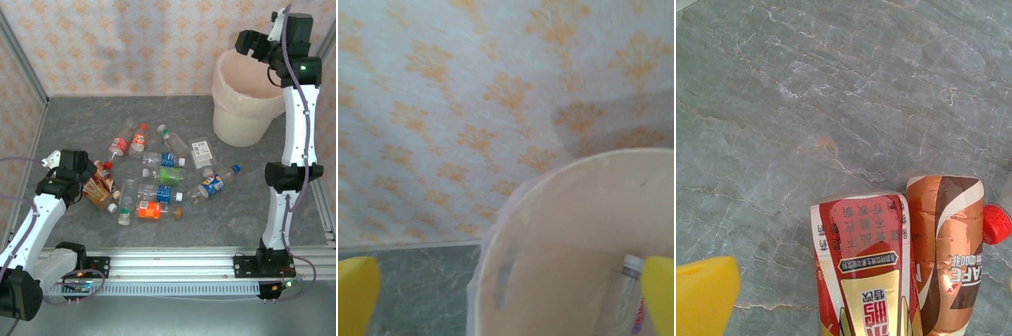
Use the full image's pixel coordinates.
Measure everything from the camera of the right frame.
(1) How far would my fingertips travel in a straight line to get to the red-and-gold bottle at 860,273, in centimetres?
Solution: It's 7.2 centimetres.
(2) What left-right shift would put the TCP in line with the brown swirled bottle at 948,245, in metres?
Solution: For the brown swirled bottle at 948,245: 0.050 metres to the right.
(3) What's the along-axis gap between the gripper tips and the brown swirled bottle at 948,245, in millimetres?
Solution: Around 77 millimetres forward.
